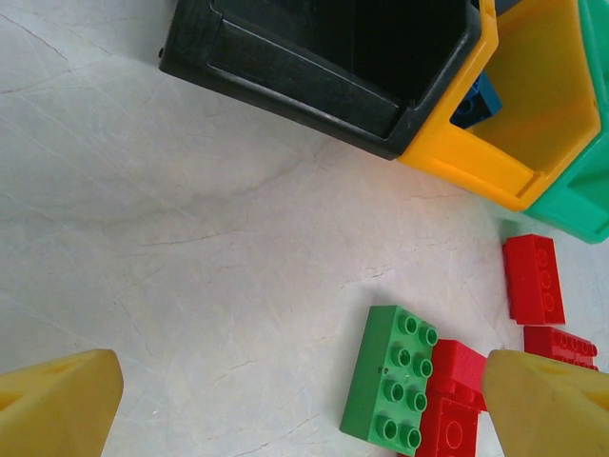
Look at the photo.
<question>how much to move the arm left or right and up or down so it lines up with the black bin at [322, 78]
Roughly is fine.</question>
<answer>Move 9 mm to the right and 61 mm up to align with the black bin at [322, 78].</answer>
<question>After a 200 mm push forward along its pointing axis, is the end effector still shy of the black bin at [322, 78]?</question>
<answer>No.</answer>
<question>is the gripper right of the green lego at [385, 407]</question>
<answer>No.</answer>
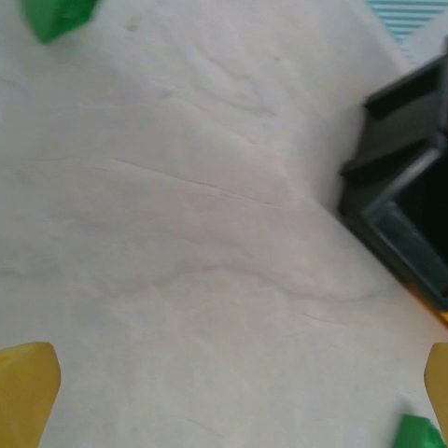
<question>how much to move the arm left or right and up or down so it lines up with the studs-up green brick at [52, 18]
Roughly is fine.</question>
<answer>Move 79 mm to the left and 84 mm up to align with the studs-up green brick at [52, 18].</answer>
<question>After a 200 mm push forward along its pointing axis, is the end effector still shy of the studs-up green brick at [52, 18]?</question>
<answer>No.</answer>
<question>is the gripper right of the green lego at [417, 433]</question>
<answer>No.</answer>
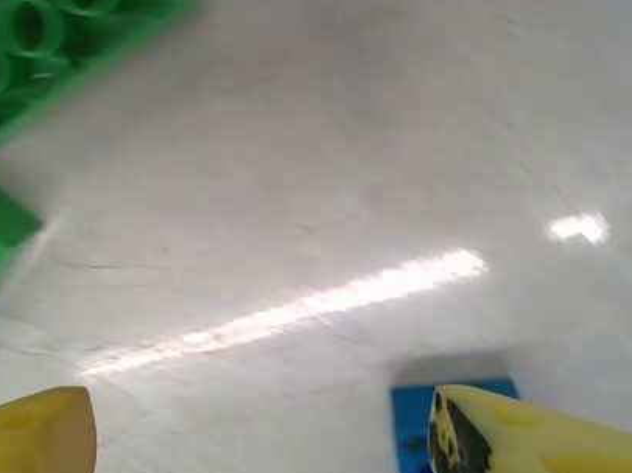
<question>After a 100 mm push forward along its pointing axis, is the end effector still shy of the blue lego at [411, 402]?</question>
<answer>No.</answer>
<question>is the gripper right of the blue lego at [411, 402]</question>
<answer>No.</answer>
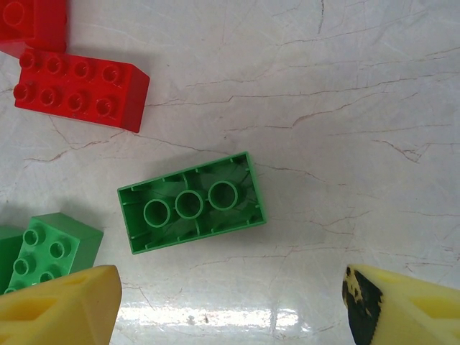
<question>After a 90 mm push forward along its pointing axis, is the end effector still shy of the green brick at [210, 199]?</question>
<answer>No.</answer>
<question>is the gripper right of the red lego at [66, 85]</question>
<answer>Yes.</answer>
